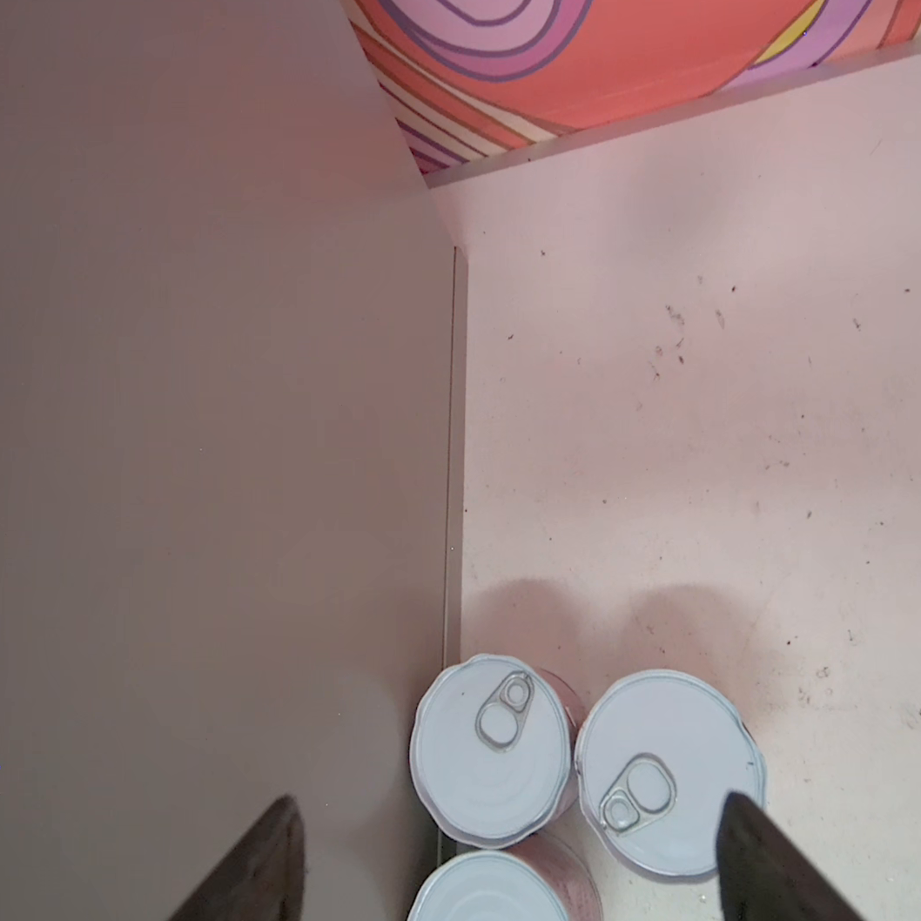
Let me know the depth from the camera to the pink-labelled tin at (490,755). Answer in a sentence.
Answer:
From where the picture was taken, the pink-labelled tin at (490,755) is about 26.0 centimeters away.
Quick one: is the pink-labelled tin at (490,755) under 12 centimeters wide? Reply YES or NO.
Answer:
YES
